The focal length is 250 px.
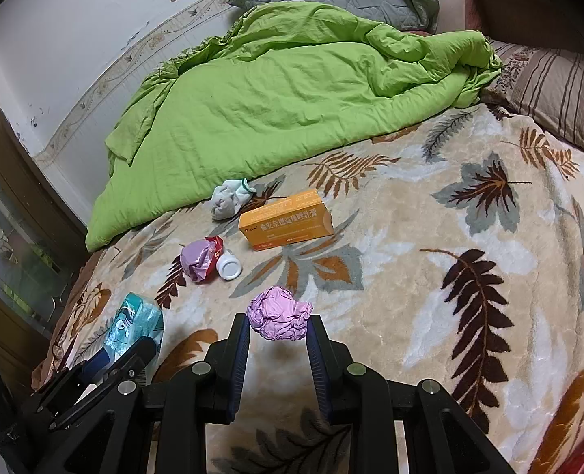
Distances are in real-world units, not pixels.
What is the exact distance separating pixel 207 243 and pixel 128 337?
6.58 inches

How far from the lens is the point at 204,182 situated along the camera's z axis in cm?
50.8

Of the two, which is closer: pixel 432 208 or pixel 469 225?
pixel 469 225

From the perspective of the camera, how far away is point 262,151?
1.584ft

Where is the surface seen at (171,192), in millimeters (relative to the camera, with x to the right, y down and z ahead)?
(-278, -108, 525)

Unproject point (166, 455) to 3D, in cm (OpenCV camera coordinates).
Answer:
(-2.9, 5.1, 3.6)

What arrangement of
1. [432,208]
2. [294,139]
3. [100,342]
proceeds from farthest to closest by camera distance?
1. [294,139]
2. [100,342]
3. [432,208]

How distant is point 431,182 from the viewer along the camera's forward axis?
0.924 ft

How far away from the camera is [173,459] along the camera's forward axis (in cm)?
3.5

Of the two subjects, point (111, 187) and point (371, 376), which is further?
point (111, 187)

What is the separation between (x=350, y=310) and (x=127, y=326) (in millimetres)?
186

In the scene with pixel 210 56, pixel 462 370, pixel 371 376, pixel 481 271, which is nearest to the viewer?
pixel 371 376

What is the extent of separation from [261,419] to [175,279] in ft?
0.849

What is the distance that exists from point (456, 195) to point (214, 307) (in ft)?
1.040

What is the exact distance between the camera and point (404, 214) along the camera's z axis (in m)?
0.255

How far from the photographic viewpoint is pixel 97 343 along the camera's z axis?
0.305 meters

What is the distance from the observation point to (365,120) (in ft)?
1.412

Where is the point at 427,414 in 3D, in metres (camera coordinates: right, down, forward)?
(0.041, 0.050, 0.051)

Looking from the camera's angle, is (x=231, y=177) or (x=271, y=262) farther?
(x=231, y=177)

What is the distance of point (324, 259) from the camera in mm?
262

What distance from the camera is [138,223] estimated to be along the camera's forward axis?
562 millimetres

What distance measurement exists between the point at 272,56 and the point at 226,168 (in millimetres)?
353

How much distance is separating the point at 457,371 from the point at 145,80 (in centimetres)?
91.1
